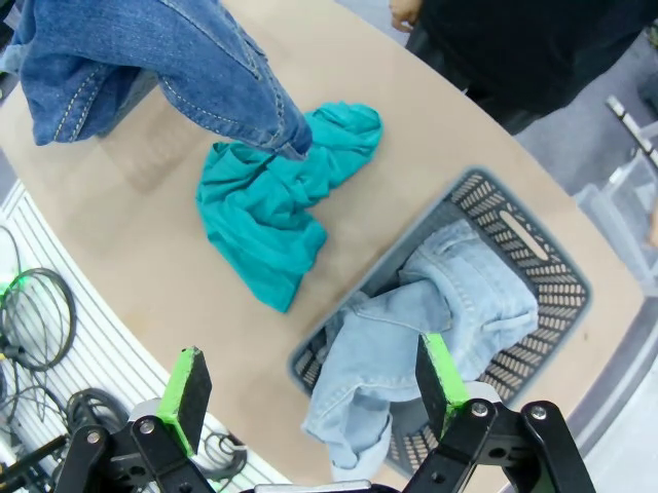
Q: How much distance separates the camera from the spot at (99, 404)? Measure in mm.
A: About 619 mm from the camera.
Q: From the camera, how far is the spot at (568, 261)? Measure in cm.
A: I'd estimate 36.2 cm.
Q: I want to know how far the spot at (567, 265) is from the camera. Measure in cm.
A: That's 36.9 cm.
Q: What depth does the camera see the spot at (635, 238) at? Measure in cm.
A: About 129.9 cm from the camera.
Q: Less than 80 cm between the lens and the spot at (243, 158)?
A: Yep.
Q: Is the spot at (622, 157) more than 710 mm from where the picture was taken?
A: Yep.
